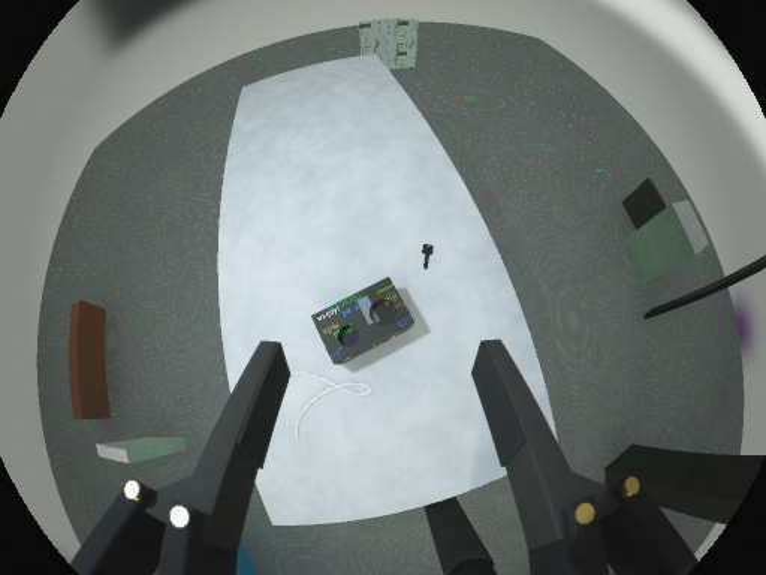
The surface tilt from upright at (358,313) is 90 deg.
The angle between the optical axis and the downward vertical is 18 deg.
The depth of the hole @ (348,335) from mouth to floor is 14 millimetres.
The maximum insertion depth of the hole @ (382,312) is 13 millimetres.
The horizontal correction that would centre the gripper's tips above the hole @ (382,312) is 73 millimetres.
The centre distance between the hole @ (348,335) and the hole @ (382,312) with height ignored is 56 millimetres.
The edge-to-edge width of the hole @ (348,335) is 29 millimetres.
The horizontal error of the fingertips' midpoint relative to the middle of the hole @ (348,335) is 64 millimetres.
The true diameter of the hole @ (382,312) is 37 millimetres.
